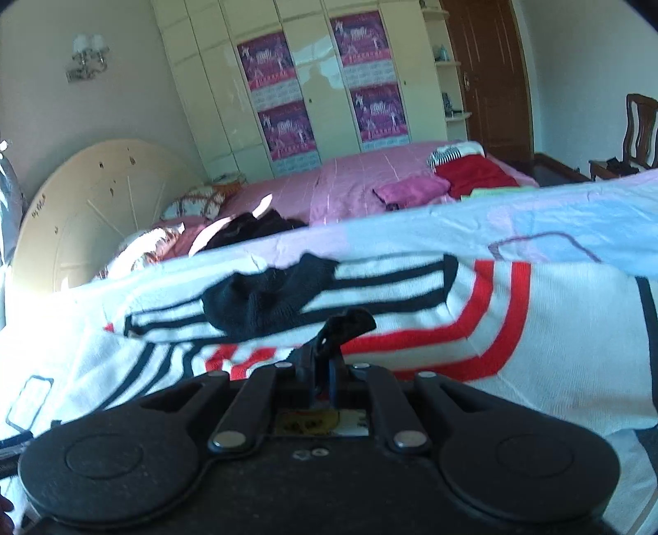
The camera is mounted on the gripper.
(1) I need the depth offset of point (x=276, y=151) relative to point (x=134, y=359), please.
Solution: around 200.5 cm
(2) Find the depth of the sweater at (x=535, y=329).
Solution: around 17.8 cm
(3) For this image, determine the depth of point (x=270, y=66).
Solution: around 186.2 cm
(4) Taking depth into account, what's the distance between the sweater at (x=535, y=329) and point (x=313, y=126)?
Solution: around 232.9 cm
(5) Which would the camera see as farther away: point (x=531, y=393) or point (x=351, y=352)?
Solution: point (x=351, y=352)
